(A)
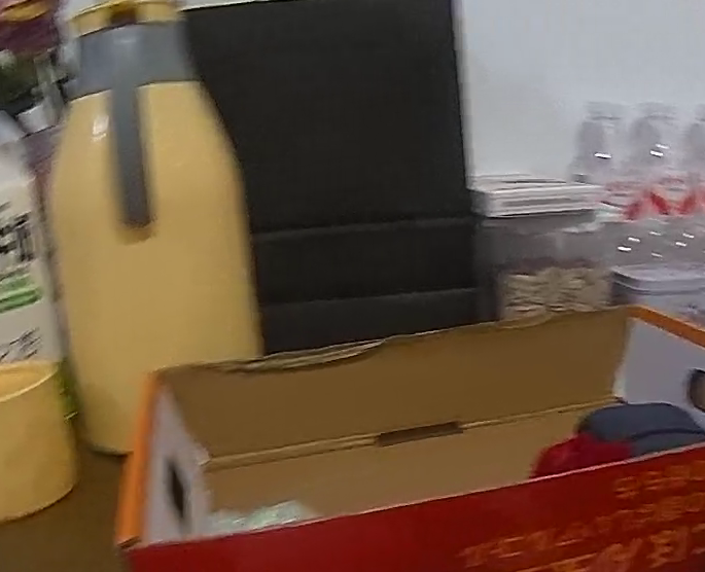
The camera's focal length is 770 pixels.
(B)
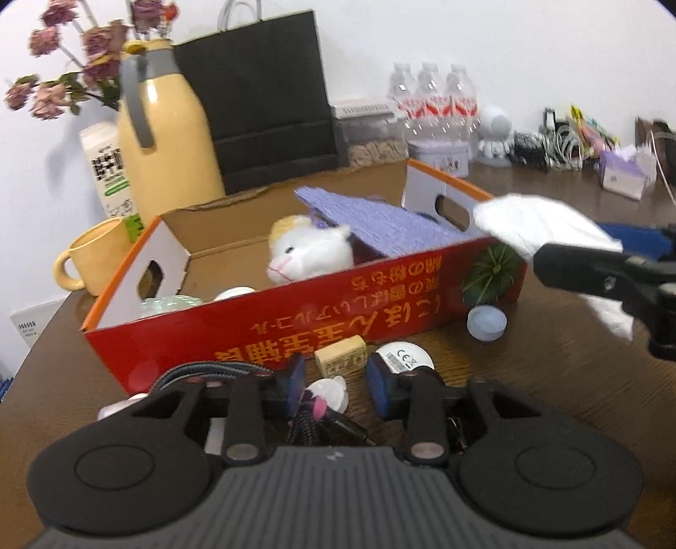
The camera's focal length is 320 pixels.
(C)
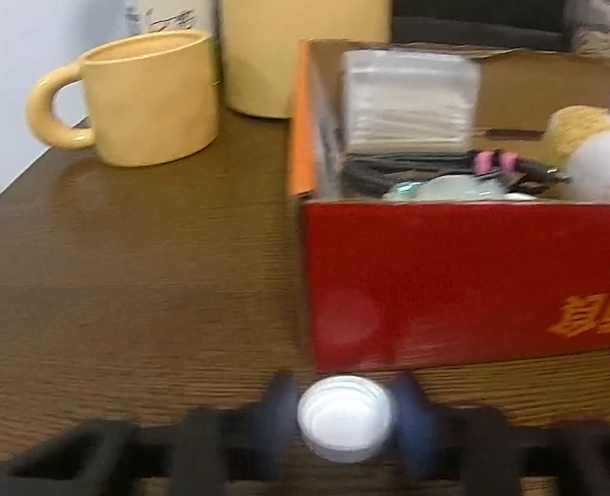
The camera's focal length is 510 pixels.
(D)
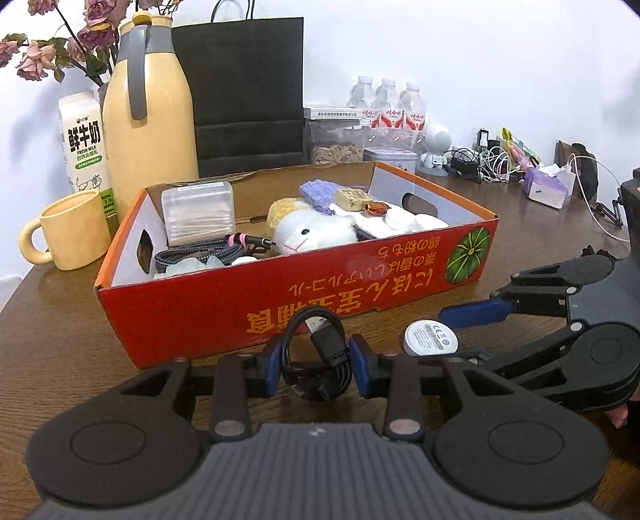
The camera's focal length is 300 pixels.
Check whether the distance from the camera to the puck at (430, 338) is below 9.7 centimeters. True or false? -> False.
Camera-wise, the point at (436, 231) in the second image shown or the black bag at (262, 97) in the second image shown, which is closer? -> The point at (436, 231) in the second image shown.
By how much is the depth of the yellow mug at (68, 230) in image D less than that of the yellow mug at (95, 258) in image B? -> 5.5 centimeters.
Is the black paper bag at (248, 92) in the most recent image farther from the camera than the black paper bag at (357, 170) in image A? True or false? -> False.
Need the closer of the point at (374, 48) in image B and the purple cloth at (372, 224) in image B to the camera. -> The purple cloth at (372, 224) in image B.
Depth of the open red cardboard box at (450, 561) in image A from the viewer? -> 26.0 centimeters.
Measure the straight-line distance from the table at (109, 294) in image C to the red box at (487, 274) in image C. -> 16.4 centimeters.
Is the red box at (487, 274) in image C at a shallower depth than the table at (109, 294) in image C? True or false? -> True.
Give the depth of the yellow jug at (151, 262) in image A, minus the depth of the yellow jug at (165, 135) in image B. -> 15.6 centimeters.
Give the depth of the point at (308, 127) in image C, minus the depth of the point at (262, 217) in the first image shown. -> -45.6 centimeters.
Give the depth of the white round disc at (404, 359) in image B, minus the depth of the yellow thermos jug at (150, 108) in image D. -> -10.9 centimeters.
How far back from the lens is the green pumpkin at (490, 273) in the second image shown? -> 20.5 centimeters.
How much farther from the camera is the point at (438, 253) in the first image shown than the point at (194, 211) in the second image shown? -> 29.6 centimeters.
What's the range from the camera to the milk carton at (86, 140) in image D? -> 34.0 centimeters.
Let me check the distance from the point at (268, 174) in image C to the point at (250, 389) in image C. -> 16.8 centimeters.
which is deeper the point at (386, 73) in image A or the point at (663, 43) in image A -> The point at (663, 43) in image A.
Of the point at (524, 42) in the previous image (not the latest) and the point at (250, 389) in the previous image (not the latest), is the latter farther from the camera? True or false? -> False.
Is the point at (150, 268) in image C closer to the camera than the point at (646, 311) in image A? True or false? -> True.
